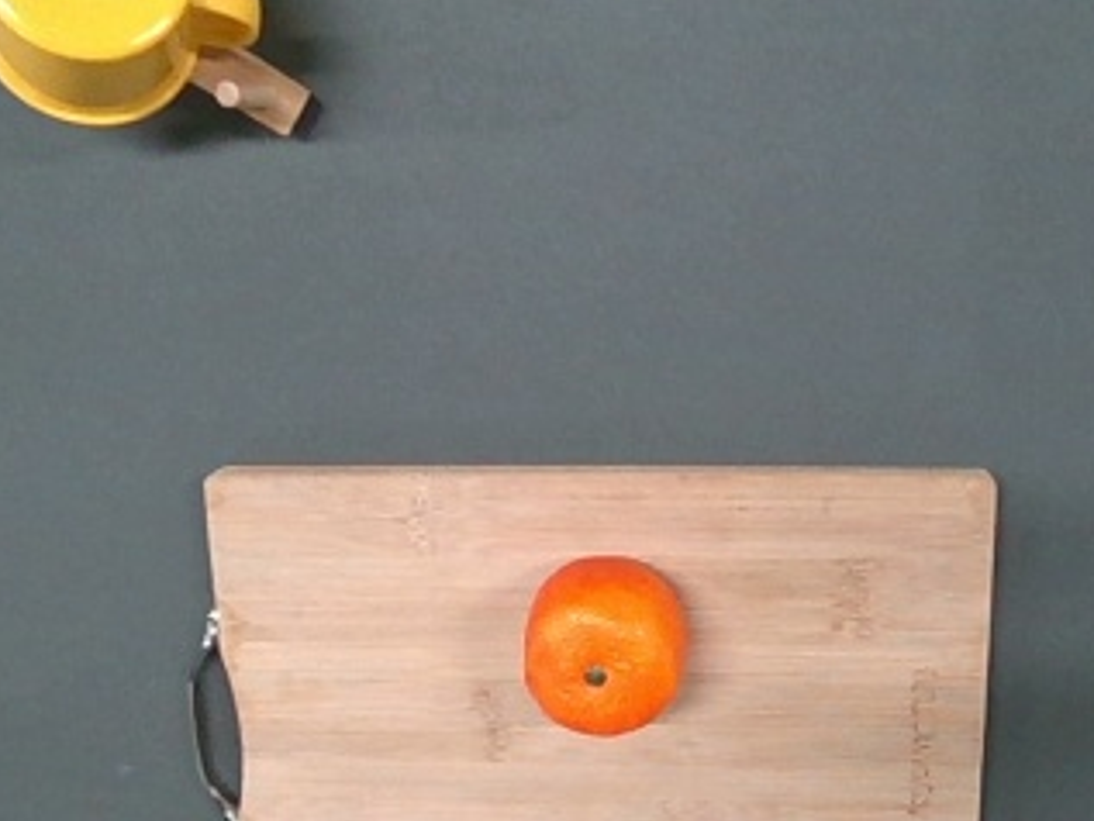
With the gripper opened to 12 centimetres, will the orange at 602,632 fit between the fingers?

Yes

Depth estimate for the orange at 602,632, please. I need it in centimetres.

51.6

